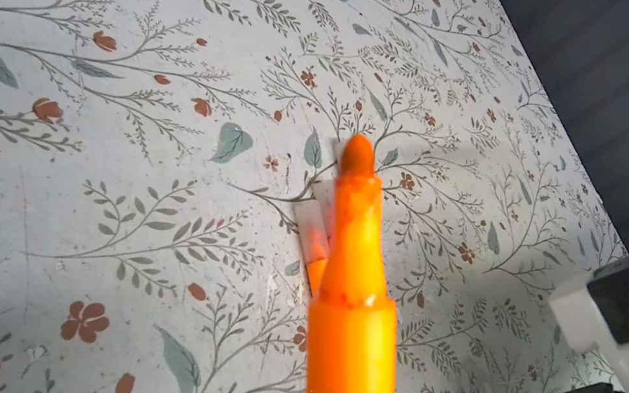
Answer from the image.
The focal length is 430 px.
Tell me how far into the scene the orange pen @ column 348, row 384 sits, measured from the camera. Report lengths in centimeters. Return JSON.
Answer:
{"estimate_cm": 6.5}
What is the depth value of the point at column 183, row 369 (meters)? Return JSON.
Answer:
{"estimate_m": 0.190}
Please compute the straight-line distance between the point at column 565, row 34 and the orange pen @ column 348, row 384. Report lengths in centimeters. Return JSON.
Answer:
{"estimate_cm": 76.8}
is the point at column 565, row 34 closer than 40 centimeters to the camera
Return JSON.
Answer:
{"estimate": false}
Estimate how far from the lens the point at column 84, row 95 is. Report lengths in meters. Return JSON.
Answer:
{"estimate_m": 0.223}
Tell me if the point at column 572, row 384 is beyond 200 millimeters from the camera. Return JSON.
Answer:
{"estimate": true}
